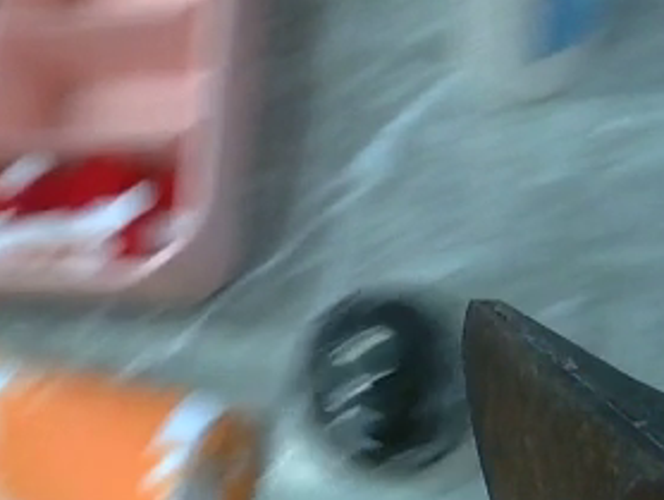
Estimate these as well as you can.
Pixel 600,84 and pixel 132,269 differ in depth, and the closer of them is pixel 132,269.
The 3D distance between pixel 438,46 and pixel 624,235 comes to 12.0 cm.
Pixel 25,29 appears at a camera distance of 41.8 cm.
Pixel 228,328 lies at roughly 42.2 cm from the camera.
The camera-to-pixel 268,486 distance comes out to 39.8 cm.
